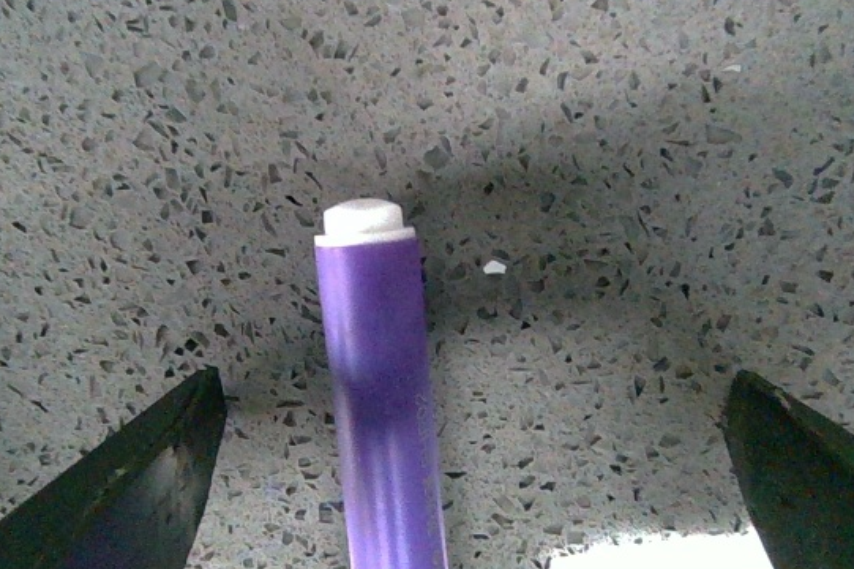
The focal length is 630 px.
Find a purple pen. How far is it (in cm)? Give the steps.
Location: (367, 253)
Opposite edges: (337, 422), (433, 413)
Apparent size = √((433 − 337)² + (422 − 413)²) = 96 px
Actual size ≈ 1.5 cm
Distance from the camera = focal length × actual size / apparent size = 630 × 1.5 / 96 = 9.8 cm
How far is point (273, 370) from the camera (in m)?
0.106
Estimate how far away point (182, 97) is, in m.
0.103
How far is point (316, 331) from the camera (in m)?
0.106
